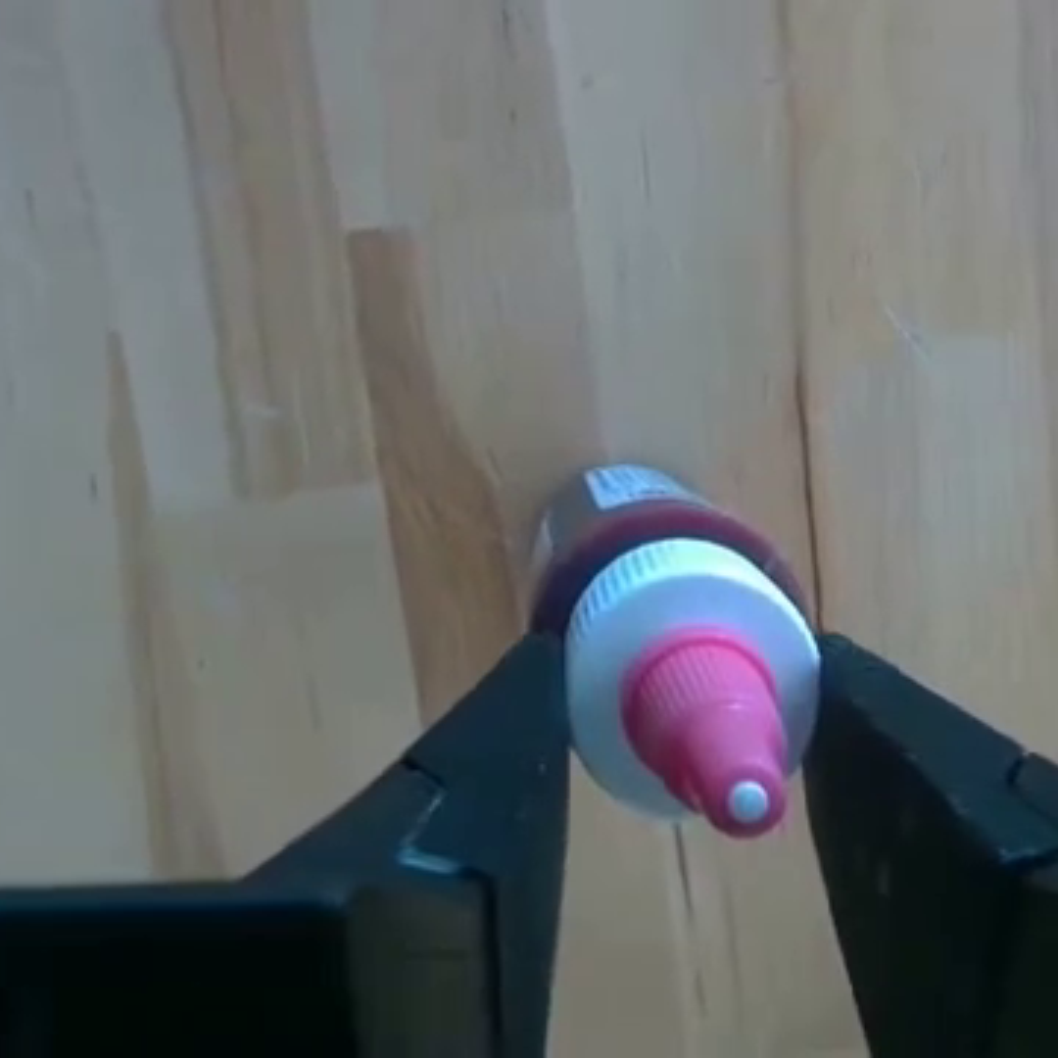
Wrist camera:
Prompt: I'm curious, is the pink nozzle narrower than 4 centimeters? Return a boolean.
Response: True

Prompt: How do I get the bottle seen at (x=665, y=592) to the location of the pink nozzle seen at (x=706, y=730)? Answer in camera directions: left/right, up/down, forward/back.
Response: Right: 0.3 centimeters; down: 1.1 centimeters; back: 1.1 centimeters

